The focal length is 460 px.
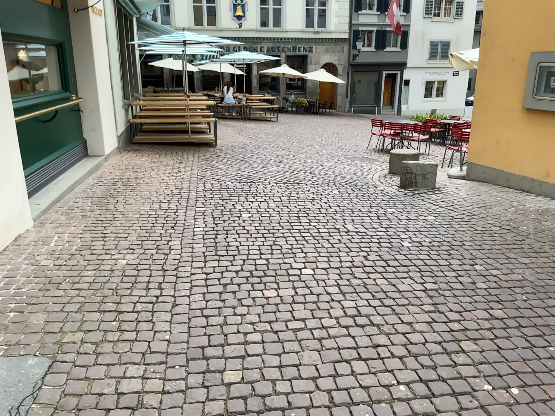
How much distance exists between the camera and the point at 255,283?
11.2ft

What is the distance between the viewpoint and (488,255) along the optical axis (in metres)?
4.10

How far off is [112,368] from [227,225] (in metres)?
2.45

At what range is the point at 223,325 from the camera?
2846 mm

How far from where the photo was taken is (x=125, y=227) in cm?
458

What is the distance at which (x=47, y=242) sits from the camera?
13.3 ft

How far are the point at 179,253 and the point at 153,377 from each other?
171 centimetres

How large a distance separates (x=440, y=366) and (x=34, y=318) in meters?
2.38

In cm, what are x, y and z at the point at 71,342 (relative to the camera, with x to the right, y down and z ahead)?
(-114, 76, 262)

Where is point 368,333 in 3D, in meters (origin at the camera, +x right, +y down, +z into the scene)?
(0.57, 0.75, 2.76)

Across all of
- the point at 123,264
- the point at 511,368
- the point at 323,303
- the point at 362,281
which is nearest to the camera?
the point at 511,368

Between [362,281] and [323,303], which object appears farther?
[362,281]

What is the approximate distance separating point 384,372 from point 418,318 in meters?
0.67

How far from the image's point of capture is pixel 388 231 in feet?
15.4

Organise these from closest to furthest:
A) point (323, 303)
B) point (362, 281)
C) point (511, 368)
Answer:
point (511, 368) → point (323, 303) → point (362, 281)

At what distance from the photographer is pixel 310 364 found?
246 cm

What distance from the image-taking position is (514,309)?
10.1 ft

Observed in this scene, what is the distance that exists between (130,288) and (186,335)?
0.81 m

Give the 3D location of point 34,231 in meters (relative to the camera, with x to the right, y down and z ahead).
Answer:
(-2.22, 0.22, 4.30)

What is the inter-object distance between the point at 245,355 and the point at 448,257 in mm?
2271

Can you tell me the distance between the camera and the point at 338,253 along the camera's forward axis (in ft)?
13.3

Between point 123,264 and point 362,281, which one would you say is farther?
point 123,264
